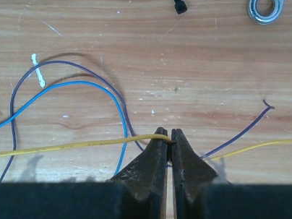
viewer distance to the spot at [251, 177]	9.6 inches
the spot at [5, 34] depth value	8.6 inches
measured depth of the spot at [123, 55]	8.7 inches
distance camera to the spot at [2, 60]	8.7 inches
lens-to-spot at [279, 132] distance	9.2 inches
